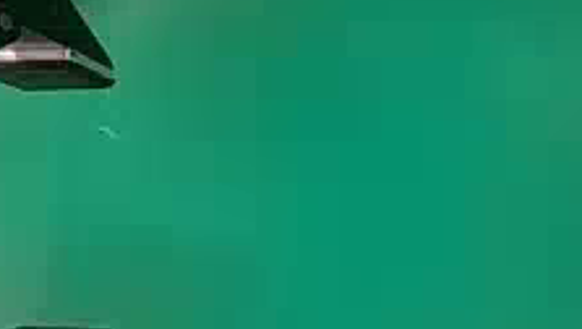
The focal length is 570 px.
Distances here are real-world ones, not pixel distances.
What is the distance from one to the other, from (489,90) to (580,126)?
8.0cm

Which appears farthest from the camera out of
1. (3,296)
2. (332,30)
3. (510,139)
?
(510,139)

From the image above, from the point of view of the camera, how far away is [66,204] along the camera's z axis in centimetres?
28.1

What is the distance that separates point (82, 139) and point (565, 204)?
0.991ft

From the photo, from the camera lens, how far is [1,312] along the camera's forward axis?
275 millimetres

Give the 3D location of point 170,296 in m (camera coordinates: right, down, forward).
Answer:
(-0.061, 0.068, 0.294)

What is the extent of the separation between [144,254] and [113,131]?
6.2 cm

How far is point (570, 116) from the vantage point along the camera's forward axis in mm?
370

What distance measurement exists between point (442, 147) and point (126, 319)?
20.2 cm

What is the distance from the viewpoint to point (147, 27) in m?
0.290

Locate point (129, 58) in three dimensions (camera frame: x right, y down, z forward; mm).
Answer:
(-77, -51, 288)

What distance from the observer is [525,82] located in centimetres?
35.9

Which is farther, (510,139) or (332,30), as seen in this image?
(510,139)

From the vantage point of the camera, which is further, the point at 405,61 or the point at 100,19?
the point at 405,61

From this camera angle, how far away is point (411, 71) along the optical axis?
33.2 centimetres

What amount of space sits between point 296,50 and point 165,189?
101 millimetres

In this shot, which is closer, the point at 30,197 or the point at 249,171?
the point at 30,197

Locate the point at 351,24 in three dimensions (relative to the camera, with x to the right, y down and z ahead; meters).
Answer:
(0.034, -0.078, 0.320)

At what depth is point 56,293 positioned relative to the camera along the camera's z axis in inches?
11.04

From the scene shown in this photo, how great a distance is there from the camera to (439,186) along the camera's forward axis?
338 mm

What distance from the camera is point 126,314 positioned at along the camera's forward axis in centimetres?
28.8

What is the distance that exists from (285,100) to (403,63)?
0.247 ft

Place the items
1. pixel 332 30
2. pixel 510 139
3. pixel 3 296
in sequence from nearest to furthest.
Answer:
pixel 3 296, pixel 332 30, pixel 510 139
